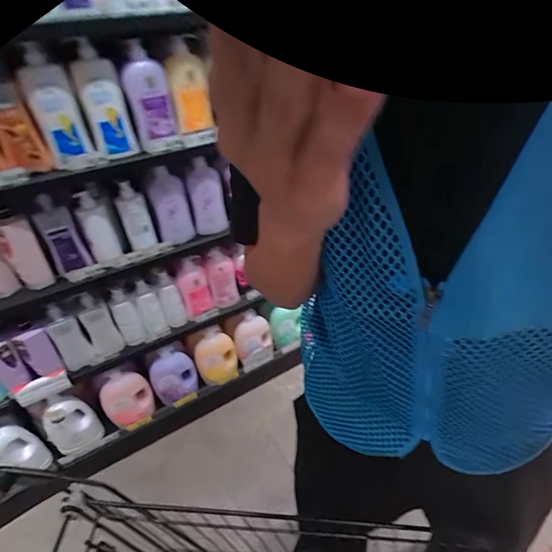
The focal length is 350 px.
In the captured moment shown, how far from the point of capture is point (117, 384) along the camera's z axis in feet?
4.175

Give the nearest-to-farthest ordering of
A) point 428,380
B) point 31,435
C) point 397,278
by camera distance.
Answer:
1. point 397,278
2. point 428,380
3. point 31,435

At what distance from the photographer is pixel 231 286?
134.8 centimetres

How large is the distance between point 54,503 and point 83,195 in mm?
1169

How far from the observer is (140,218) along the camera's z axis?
103.3 cm

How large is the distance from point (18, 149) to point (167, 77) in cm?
39.1

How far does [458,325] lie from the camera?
271 mm

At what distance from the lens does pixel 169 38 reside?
882 mm

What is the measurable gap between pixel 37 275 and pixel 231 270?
1.997 feet

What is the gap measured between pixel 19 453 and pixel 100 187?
98.1 cm

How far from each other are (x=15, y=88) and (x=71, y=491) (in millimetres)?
772

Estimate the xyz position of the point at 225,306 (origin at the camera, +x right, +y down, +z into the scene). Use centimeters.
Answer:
(-19.7, 12.0, 136.5)

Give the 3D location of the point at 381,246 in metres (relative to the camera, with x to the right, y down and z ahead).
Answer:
(0.078, -0.022, 0.260)

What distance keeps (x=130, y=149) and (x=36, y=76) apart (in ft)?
0.771

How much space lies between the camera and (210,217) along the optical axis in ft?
3.741

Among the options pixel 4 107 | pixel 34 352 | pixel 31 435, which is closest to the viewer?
pixel 4 107

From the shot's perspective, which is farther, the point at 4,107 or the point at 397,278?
the point at 4,107

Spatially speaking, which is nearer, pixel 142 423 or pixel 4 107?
pixel 4 107

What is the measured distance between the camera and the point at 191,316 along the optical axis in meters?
1.290

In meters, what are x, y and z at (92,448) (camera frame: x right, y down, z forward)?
(-0.690, 0.650, 1.321)

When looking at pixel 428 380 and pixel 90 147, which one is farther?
pixel 90 147

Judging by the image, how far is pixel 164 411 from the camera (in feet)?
4.687

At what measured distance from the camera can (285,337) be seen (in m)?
1.582
